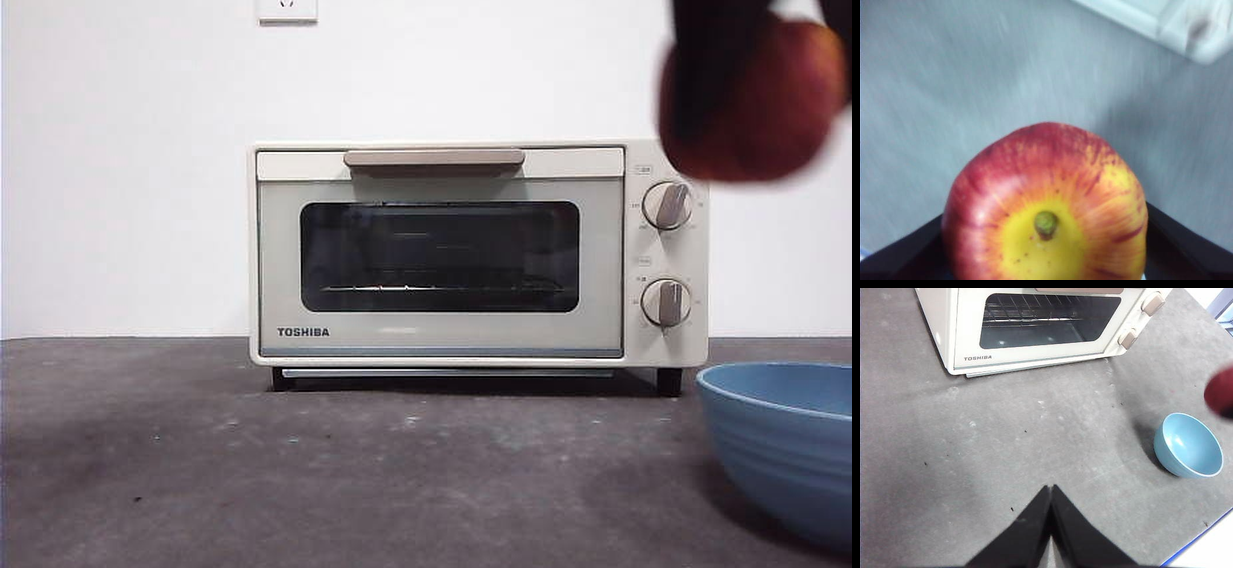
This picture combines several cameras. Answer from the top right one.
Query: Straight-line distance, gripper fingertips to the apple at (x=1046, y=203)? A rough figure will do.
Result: 2 in
